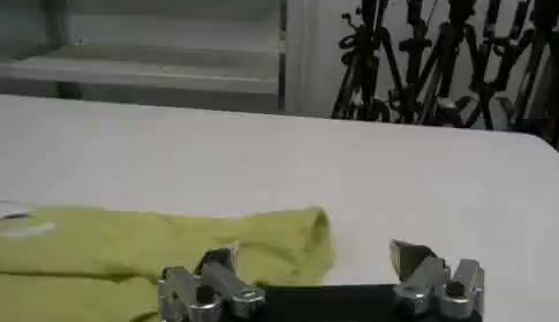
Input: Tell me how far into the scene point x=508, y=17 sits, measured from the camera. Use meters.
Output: I'd say 1.360 m.
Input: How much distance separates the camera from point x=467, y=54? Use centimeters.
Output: It's 123.9 cm away.
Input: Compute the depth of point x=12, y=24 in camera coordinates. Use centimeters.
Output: The camera is 134.2 cm from point x=12, y=24.
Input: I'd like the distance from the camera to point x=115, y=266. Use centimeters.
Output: Somewhere near 32.6 cm.
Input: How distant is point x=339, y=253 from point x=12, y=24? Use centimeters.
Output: Just about 147.1 cm.
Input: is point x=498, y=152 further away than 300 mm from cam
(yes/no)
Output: Yes.
